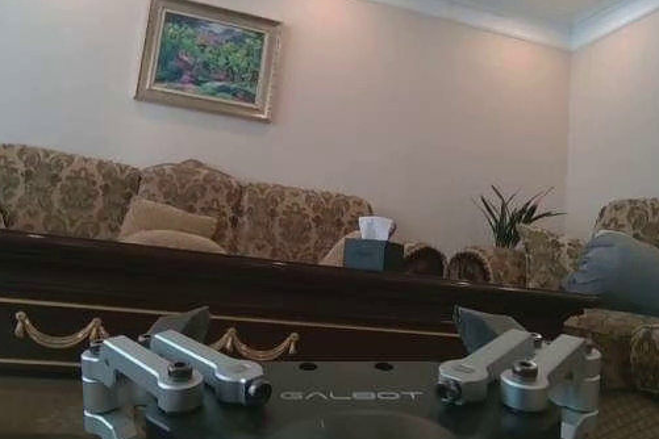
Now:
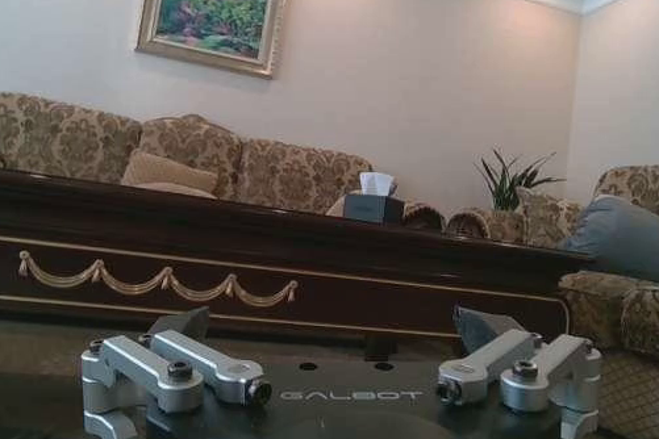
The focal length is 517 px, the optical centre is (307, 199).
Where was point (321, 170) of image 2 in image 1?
[320, 211]
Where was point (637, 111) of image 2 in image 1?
[632, 143]
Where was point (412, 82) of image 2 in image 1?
[408, 121]
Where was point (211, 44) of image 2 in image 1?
[208, 90]
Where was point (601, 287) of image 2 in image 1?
[608, 325]
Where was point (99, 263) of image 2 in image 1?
[96, 321]
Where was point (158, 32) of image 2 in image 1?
[156, 80]
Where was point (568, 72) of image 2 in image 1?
[562, 107]
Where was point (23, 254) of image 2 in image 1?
[19, 315]
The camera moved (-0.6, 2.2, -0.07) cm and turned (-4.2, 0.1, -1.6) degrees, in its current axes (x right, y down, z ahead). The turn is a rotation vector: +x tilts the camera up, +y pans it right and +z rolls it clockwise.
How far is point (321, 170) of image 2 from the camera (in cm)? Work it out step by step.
Match in image 1: (320, 211)
Lens distortion: small
With the camera's turn undone = (320, 211) rotated by (4.2, -0.1, 1.6) degrees = (319, 173)
Parallax in y = 173 - 170 = 3 px, too small to triangulate
Estimated depth ≈ 285.1 cm
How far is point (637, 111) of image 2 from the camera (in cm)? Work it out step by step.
Match in image 1: (632, 143)
Lens distortion: small
With the camera's turn undone = (632, 143) rotated by (4.2, -0.1, 1.6) degrees = (636, 114)
Parallax in y = 114 - 111 = 3 px, too small to triangulate
Estimated depth ≈ 319.9 cm
